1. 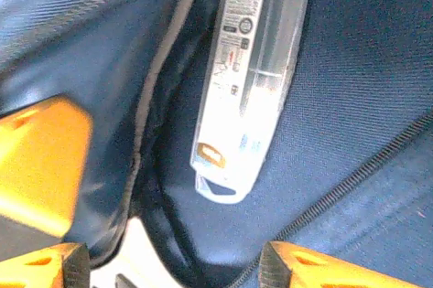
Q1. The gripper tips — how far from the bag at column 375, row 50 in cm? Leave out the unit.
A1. 10

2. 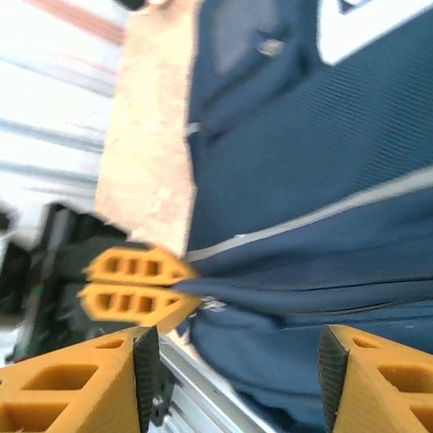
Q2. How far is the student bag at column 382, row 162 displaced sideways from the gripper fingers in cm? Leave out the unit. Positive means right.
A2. +7

